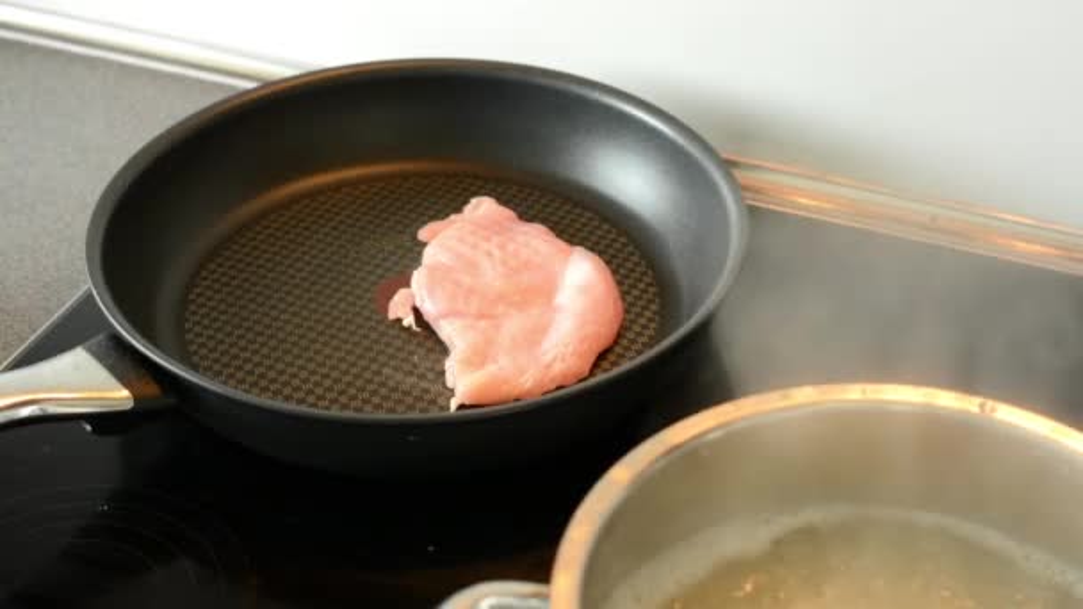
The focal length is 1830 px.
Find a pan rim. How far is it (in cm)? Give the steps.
Position in the image: (374, 70)
Opposite edges: (86, 241), (743, 209)
Span in pixels = √((743 - 86)² + (241 - 209)²) = 658 px
Actual span ≈ 28.2 cm
Distance from the camera = focal length × actual span / span in pixels = 1830 × 28.2 / 658 = 78.4 cm
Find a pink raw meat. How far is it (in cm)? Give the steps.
Position in the image: (510, 305)
Opposite edges: (417, 237), (597, 353)
Span in pixels = √((597 - 417)² + (353 - 237)²) = 214 px
Actual span ≈ 8.9 cm
Distance from the camera = focal length × actual span / span in pixels = 1830 × 8.9 / 214 = 76.1 cm
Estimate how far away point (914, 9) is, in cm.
76.4
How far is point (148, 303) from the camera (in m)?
0.77
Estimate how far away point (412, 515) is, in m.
0.69
